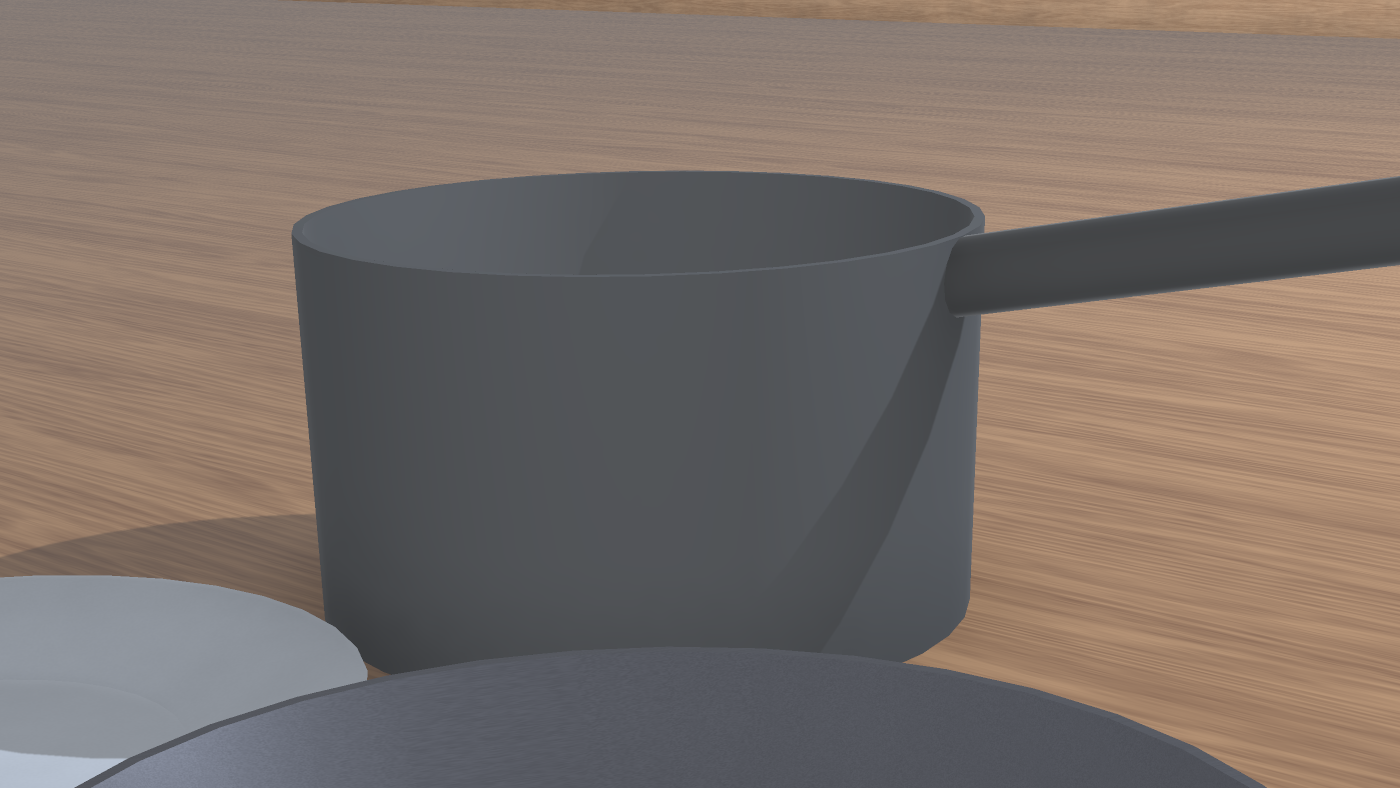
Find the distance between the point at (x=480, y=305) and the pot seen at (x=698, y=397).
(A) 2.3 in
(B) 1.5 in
(A) 2.3 in
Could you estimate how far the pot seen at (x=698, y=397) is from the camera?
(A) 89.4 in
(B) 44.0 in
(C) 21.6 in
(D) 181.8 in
(C) 21.6 in
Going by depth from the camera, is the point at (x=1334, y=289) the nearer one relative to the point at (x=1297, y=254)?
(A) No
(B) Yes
(A) No
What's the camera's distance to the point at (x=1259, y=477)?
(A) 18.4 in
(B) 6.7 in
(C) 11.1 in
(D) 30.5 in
(D) 30.5 in
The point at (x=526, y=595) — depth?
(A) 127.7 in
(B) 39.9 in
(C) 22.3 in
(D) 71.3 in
(C) 22.3 in
